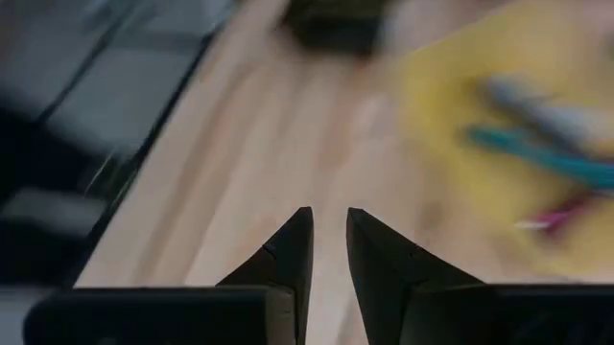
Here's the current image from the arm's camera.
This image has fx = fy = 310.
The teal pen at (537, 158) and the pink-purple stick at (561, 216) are 2.4 in apart.
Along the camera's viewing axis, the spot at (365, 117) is 15.5 in out.
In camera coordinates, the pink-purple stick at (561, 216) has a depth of 11.2 in.
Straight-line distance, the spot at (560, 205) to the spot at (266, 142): 12.7 in.
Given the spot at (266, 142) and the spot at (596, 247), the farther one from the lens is the spot at (266, 142).
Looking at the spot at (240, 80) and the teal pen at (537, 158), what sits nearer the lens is the teal pen at (537, 158).
